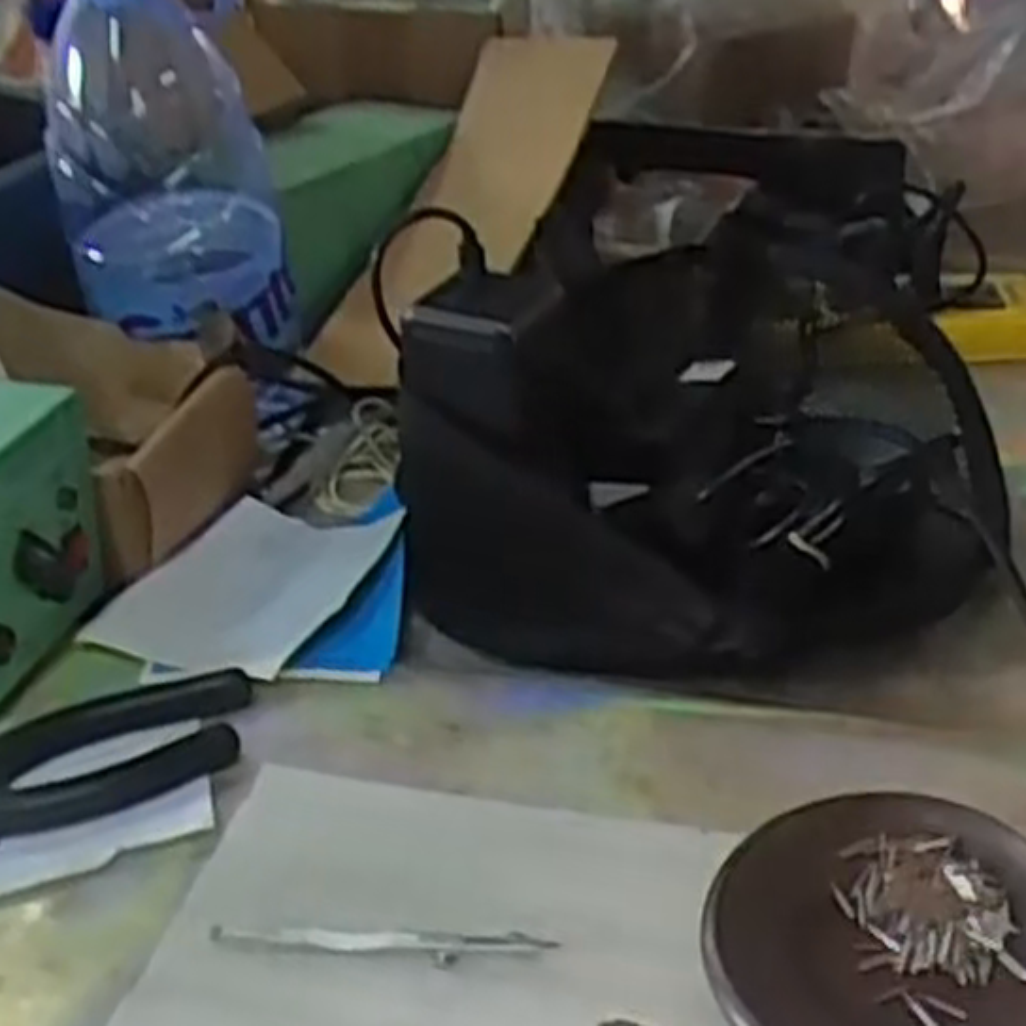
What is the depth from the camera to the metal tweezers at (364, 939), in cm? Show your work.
Opposite edges: (210, 937), (559, 946)
Actual size parallel to the image plane: about 10.8 cm
Size in pixels = sqrt((559 - 210)^2 + (946 - 937)^2) = 349 px
Focal length: about 1470 px
Distance from the camera = focal length * actual size / size in pixels = 1470 * 10.8 / 349 = 45.5 cm
